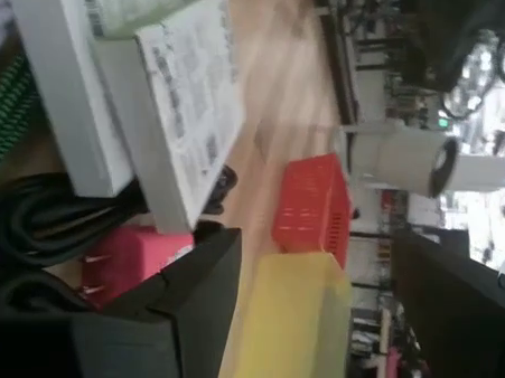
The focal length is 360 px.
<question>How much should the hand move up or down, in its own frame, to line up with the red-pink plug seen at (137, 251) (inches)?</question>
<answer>down 1.1 inches</answer>
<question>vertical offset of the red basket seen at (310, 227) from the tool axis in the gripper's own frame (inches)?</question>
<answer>down 4.7 inches</answer>
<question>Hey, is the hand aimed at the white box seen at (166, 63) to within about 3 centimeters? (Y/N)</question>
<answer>N</answer>
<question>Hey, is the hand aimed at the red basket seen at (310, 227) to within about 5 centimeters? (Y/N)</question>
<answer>N</answer>
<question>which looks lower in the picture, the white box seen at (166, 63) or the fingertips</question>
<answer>the fingertips</answer>
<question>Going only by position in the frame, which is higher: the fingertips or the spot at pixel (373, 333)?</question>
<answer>the fingertips</answer>
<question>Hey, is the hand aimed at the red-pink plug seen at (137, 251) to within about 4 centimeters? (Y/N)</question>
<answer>N</answer>
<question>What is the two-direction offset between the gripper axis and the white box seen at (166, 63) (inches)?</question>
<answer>left 2.1 inches and up 1.9 inches</answer>
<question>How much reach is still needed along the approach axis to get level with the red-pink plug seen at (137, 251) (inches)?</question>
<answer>1.5 inches</answer>
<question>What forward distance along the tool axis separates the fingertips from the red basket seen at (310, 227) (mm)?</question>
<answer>231 millimeters</answer>
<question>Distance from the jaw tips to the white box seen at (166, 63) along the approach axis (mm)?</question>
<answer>44 millimeters</answer>
